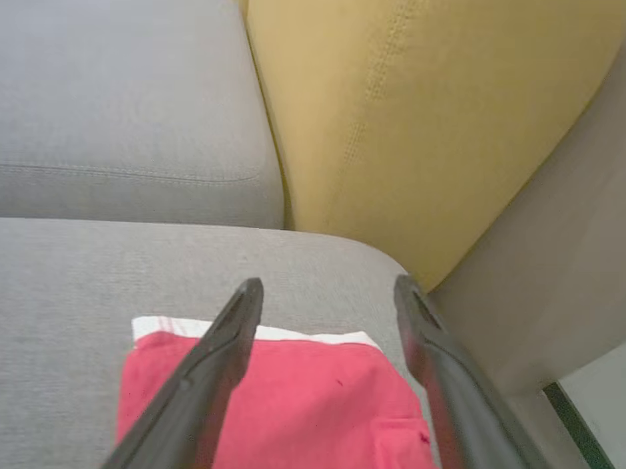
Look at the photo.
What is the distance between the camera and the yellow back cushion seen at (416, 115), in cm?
34.8 cm, roughly.

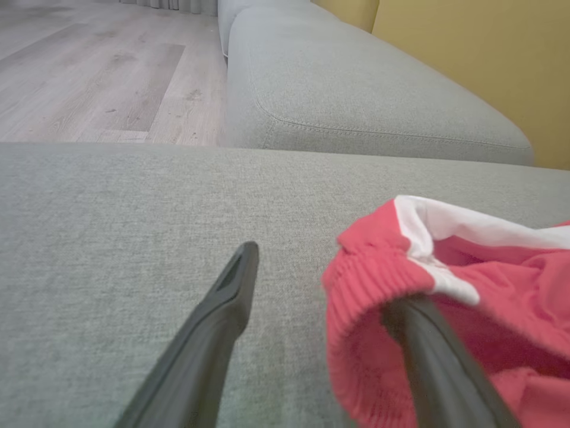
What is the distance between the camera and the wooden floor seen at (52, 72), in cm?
129.5 cm, roughly.

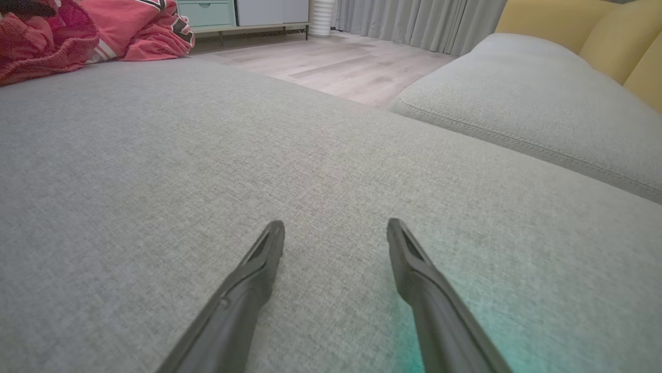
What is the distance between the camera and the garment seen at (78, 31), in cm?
29.2 cm, roughly.

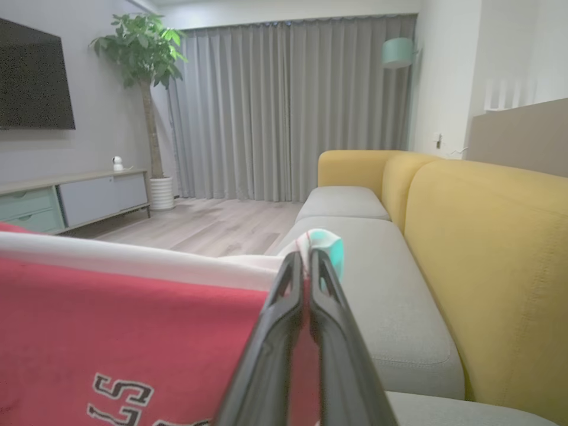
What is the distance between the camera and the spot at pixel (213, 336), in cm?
9.8 cm, roughly.

